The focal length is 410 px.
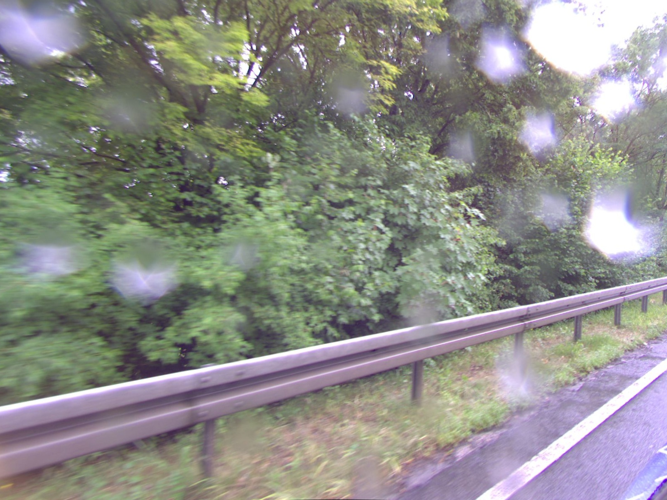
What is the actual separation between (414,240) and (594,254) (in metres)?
5.78

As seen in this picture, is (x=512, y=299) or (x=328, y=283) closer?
(x=328, y=283)

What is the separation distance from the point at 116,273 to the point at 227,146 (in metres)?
3.91

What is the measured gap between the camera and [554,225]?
9.12m

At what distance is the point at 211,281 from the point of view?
3008 millimetres

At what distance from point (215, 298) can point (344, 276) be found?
4.24 ft

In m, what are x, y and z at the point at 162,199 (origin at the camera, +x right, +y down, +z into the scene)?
(-2.20, -0.63, 5.36)

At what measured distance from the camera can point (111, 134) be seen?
518 centimetres

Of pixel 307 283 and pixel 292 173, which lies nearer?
pixel 307 283

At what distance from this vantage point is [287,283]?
389 cm

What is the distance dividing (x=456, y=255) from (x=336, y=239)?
1788 mm

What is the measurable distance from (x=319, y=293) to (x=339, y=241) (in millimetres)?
596

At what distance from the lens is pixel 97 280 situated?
355cm

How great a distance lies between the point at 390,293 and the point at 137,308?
303 cm

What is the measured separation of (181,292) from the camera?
3.80m

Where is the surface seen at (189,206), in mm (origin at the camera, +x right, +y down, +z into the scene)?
(-1897, -553, 5465)

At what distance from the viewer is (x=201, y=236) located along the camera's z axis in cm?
451

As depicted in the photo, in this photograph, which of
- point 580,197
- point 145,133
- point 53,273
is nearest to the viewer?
point 53,273

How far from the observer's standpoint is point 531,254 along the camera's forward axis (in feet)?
29.4

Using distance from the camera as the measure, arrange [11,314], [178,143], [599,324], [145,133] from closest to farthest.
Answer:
[11,314]
[145,133]
[178,143]
[599,324]

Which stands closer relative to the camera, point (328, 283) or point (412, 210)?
point (328, 283)

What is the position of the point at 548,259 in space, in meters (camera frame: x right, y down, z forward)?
(4.66, 0.19, 8.88)

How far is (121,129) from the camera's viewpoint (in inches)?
228
